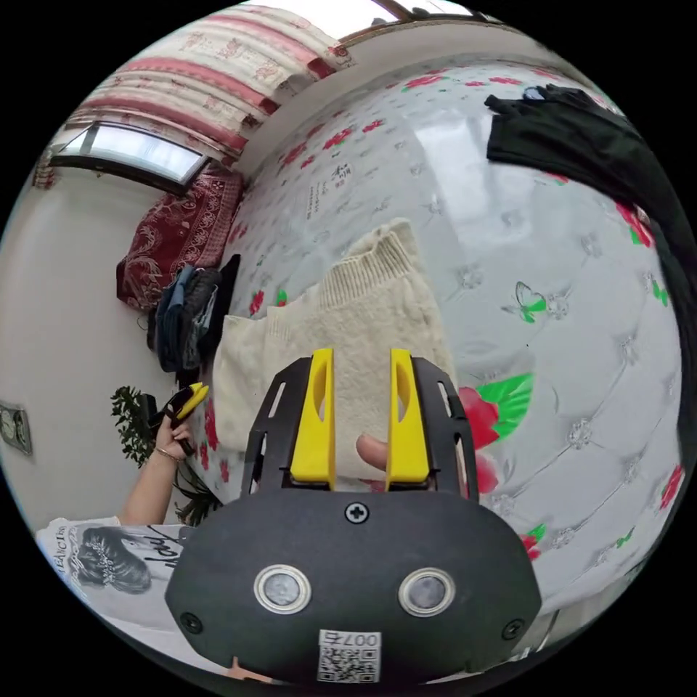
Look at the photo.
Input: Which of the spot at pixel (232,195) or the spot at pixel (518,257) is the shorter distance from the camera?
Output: The spot at pixel (518,257).
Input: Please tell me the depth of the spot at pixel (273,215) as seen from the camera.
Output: Estimated at 63.5 centimeters.
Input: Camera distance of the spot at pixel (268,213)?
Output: It's about 66.9 centimeters away.
